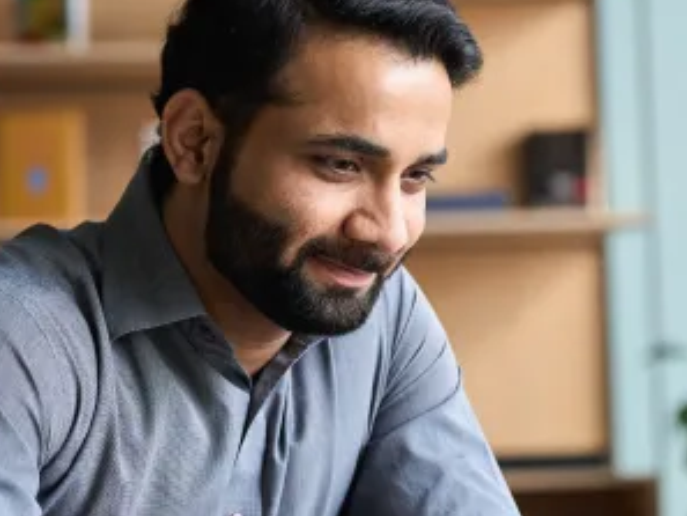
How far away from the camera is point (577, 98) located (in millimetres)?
5511

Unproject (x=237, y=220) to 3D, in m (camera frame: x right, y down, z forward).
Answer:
(-0.09, -0.03, 1.87)

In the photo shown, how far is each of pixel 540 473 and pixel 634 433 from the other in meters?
0.38

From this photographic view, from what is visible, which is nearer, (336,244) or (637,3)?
(336,244)

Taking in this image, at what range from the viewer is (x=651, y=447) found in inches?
220

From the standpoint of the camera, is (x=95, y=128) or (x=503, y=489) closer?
(x=503, y=489)

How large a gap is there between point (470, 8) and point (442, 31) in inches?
145

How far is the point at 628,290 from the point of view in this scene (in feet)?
18.5

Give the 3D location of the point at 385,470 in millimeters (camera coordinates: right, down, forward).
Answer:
(38, 192, 2053)

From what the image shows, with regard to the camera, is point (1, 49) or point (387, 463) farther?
point (1, 49)

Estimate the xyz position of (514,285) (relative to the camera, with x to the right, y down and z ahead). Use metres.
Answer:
(0.41, 0.07, 5.48)

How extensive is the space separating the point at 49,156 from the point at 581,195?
1.24 meters

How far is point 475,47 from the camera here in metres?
1.92

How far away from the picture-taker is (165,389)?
1.83 m

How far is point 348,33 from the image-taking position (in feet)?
6.08

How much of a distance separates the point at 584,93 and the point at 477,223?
537 mm

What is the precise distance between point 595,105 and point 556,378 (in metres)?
0.66

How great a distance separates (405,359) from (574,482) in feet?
10.6

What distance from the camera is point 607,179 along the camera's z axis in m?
5.67

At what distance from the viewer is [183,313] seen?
185 cm

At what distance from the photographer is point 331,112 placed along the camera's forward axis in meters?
1.82
